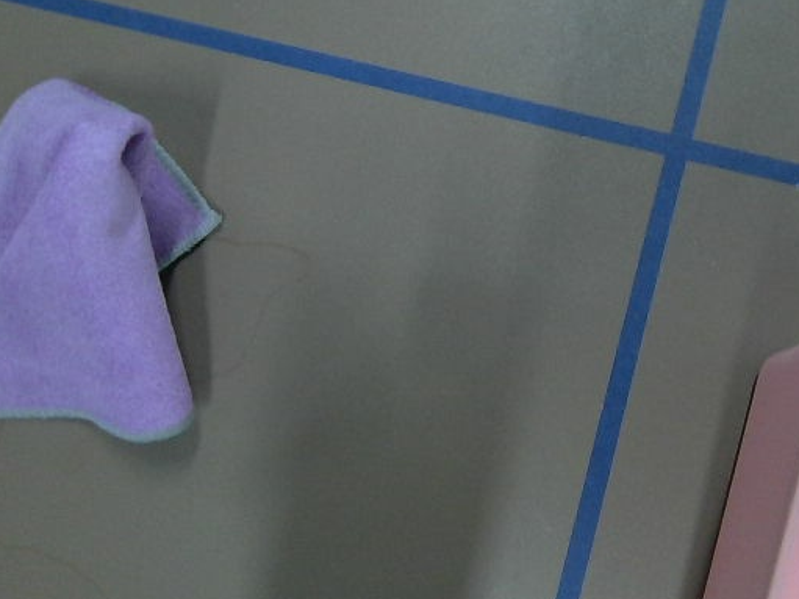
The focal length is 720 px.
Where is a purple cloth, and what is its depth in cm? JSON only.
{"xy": [96, 208], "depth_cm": 26.9}
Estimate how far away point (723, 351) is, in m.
0.32
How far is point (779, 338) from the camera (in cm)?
32.3
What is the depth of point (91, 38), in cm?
35.1
